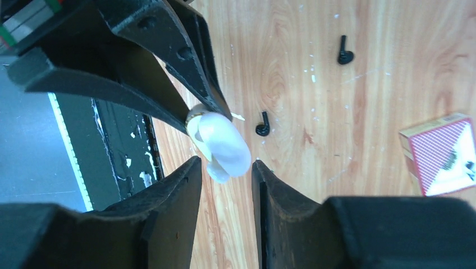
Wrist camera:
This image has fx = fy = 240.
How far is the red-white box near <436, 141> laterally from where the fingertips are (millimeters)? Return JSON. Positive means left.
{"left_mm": -236}
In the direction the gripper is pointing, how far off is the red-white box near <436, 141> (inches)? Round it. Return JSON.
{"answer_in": 3}
